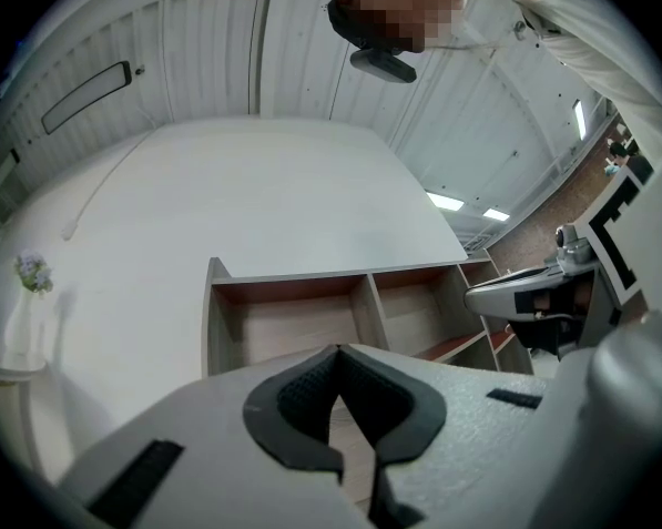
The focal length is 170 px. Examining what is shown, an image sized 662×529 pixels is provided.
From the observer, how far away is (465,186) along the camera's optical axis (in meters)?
2.46

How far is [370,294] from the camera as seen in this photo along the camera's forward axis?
1.097 feet

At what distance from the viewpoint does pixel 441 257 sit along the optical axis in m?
0.65

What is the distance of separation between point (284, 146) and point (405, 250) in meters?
0.87

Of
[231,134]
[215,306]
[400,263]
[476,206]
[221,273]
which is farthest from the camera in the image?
[476,206]

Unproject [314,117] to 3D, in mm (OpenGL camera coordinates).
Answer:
(-167, 1421, -1302)

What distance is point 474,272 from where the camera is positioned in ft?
1.87

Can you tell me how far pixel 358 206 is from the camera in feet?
2.23

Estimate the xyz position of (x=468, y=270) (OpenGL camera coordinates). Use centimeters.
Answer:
(51.4, -2.1, -52.1)

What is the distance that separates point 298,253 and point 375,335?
0.31 meters

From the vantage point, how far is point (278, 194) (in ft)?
2.01

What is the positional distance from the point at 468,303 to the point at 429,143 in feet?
8.23

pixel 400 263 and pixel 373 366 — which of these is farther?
pixel 400 263

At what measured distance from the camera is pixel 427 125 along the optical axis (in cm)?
148.2

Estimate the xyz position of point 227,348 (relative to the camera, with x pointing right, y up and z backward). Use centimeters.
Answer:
(-21.0, -17.1, -29.0)

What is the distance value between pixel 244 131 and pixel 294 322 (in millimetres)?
1252

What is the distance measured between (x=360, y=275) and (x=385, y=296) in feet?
0.59

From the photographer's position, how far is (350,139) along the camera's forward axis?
113.2cm

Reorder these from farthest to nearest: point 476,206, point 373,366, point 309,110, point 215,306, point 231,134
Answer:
point 476,206, point 309,110, point 231,134, point 215,306, point 373,366

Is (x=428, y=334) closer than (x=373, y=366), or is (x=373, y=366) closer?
(x=373, y=366)

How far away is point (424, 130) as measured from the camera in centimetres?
153.4

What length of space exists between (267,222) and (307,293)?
11.89 inches

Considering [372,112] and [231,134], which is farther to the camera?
[372,112]
